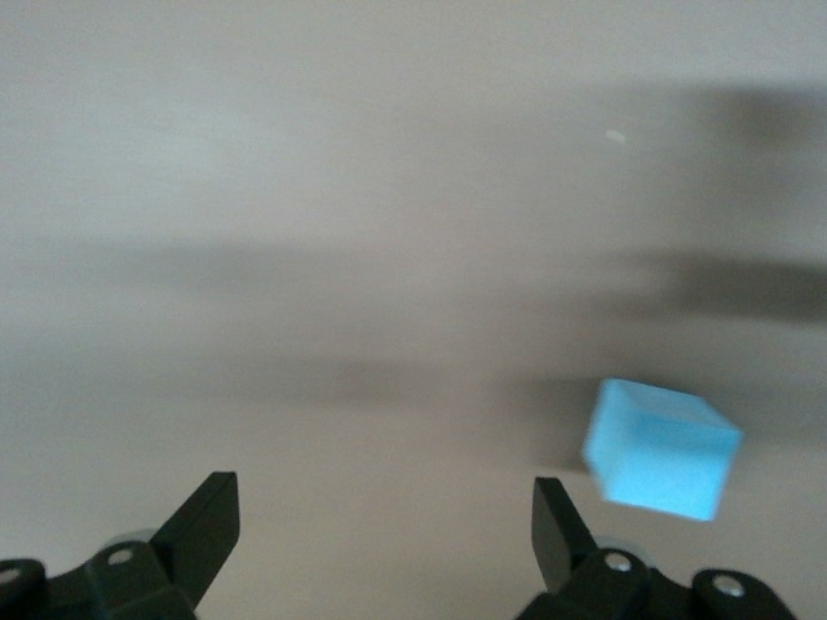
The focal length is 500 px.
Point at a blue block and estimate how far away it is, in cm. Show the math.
Pixel: (659, 448)
Edges: (588, 433), (730, 465)
Size in pixels = sqrt((730 - 588)^2 + (465 - 433)^2) = 146 px
Actual size ≈ 8.5 cm
Depth = focal length * actual size / size in pixels = 500 * 8.5 / 146 = 29.1 cm
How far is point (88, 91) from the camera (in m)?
0.343
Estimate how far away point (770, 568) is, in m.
0.345
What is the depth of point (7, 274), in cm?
37.8
